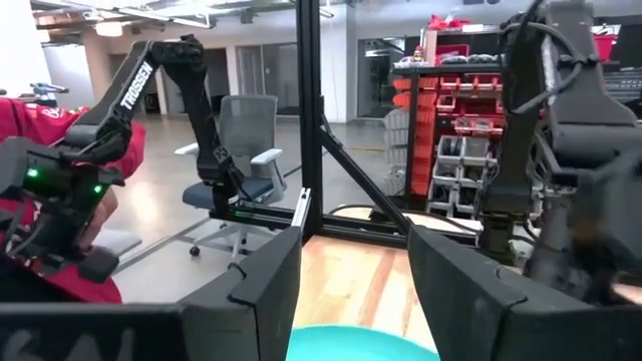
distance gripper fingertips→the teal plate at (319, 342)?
337 mm.
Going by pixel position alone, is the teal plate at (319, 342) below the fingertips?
Yes.
